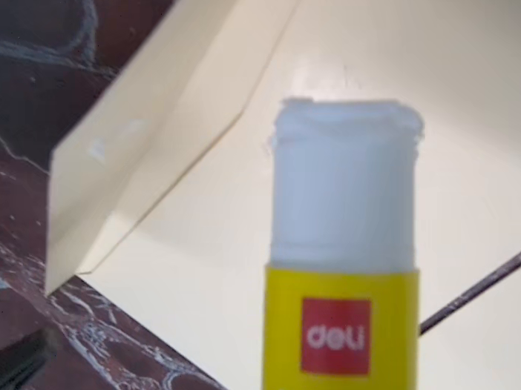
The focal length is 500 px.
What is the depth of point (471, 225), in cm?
15.7
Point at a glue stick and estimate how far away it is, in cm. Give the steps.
Pixel: (339, 308)
Opposite edges: (263, 378), (415, 381)
Apparent size = √((415 - 263)² + (381 - 378)²) = 152 px
True size ≈ 2.3 cm
Depth = focal length × true size / apparent size = 500 × 2.3 / 152 = 7.6 cm
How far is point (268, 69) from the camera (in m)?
0.147
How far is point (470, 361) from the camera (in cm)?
18.5
